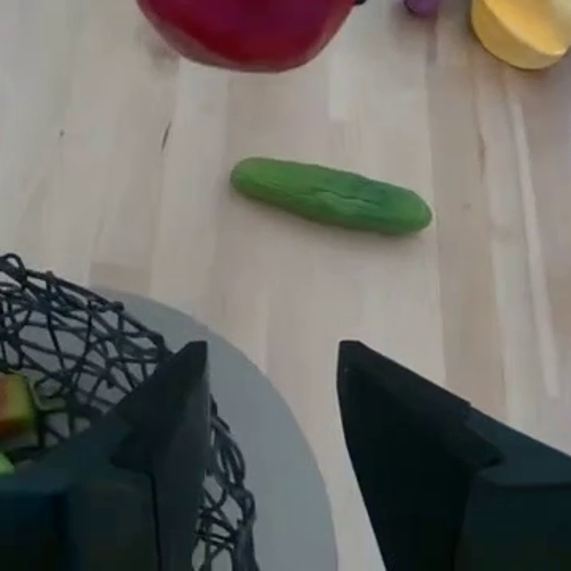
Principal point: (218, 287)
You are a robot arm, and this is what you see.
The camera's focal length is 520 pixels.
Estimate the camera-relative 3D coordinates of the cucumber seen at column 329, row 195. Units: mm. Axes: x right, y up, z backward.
(90, 67, -404)
